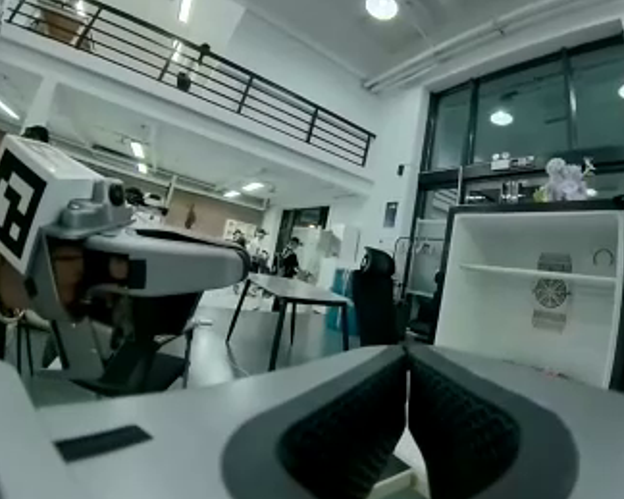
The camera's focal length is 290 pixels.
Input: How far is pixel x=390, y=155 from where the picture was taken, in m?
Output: 4.943 m.
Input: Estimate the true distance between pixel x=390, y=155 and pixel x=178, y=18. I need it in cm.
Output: Just about 452.6 cm.
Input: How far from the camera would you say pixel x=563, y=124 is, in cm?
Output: 252.2 cm or so.
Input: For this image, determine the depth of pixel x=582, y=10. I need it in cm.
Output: It's 189.8 cm away.
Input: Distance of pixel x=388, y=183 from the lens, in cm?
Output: Somewhere near 490.5 cm.
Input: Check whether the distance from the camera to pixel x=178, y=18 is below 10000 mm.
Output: yes
